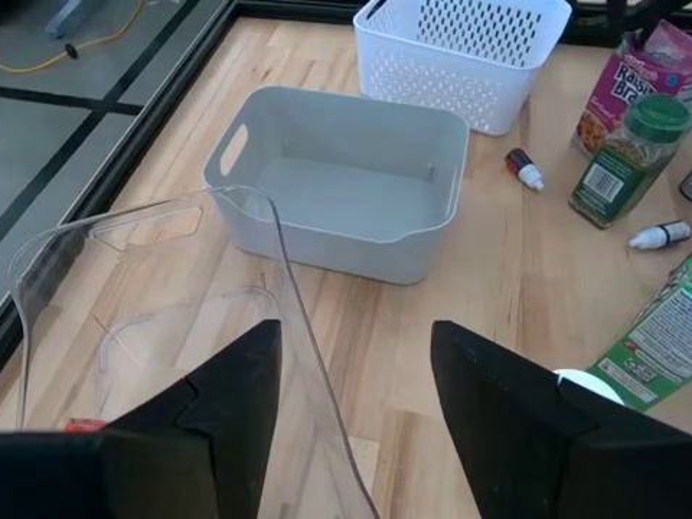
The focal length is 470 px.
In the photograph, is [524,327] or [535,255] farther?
[535,255]

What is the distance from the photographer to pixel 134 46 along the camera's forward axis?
2195 millimetres

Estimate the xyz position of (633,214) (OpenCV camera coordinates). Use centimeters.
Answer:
(26.2, -4.1, 44.1)

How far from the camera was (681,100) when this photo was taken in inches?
15.15

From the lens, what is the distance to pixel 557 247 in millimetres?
417

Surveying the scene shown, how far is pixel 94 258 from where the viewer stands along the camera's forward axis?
40.6 cm

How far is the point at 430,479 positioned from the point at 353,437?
56 millimetres

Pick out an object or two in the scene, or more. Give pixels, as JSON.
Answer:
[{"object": "clear plastic bin", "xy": [142, 290]}]

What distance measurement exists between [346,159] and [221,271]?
166 mm

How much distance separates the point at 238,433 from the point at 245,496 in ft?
0.044

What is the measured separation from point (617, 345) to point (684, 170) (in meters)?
0.272

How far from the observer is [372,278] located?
0.396 m

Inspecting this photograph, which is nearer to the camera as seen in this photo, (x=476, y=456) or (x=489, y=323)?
(x=476, y=456)

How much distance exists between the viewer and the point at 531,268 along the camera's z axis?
404 millimetres

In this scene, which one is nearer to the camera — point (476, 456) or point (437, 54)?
point (476, 456)

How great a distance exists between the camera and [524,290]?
391 mm

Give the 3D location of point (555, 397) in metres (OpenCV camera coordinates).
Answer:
(0.030, 0.020, 0.069)

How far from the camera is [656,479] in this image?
46mm
